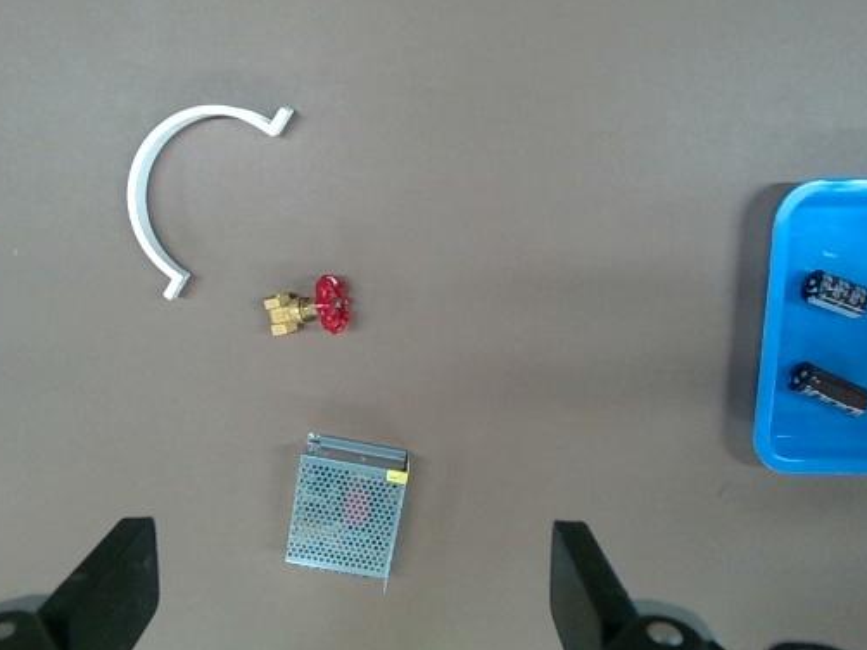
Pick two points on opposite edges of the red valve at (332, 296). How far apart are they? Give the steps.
Real span ≈ 4.9 cm
Edges: (332, 275), (332, 332)
Span in the image = 332 − 275 = 57 px
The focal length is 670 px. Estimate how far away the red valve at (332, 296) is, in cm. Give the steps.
Depth = focal length × real span / span in the image = 670 × 4.9 / 57 = 57.6 cm
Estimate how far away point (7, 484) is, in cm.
66.0
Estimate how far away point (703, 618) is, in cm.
66.8
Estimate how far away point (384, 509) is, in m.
0.616
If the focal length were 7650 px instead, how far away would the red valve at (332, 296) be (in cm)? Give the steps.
Depth = focal length × real span / span in the image = 7650 × 4.9 / 57 = 657.6 cm
